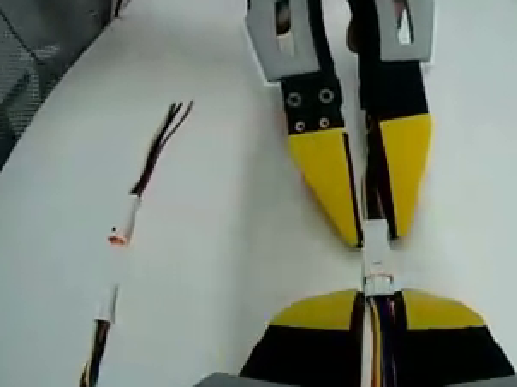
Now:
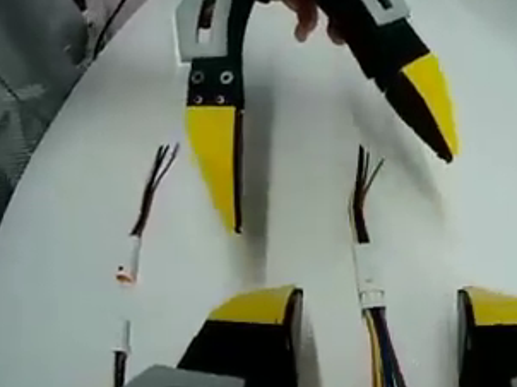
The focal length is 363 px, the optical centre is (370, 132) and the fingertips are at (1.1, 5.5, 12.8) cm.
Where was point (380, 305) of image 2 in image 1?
[388, 293]
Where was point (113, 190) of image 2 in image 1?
[117, 146]
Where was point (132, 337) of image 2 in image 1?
[118, 305]
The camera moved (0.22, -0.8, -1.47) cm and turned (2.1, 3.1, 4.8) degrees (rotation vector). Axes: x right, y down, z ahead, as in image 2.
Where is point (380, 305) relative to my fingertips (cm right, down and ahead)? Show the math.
In image 1: (388, 293)
Lens distortion: too large to triangulate
Depth ≈ 14.0 cm
Right of the camera ≈ 0.4 cm
Down from the camera ≈ 7.3 cm
Offset = (right, down, depth) - fingertips = (0.4, 7.3, 14.0) - (1.1, 5.5, 12.8) = (-0.7, 1.8, 1.2) cm
Is that point where the fingertips would close? maybe
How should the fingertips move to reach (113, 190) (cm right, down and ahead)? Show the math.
In image 1: (117, 146)
Lens distortion: too large to triangulate
Depth ≈ 18.7 cm
Right of the camera ≈ -16.4 cm
Down from the camera ≈ 3.7 cm
Offset = (right, down, depth) - fingertips = (-16.4, 3.7, 18.7) - (1.1, 5.5, 12.8) = (-17.5, -1.8, 5.9) cm
Is that point where the fingertips would close? no
